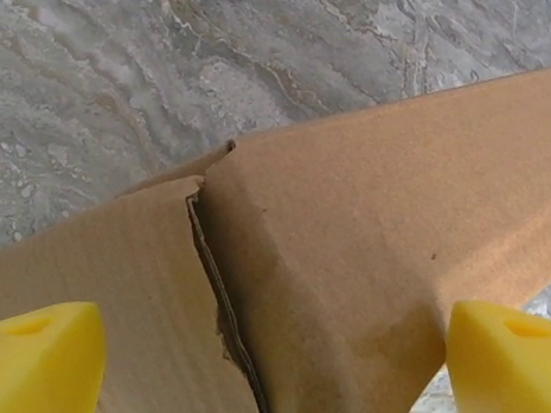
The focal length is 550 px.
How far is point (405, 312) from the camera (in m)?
0.09
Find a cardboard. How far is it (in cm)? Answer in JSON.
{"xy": [277, 294], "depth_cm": 8.6}
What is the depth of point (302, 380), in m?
0.08
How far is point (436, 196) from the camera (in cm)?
11.6
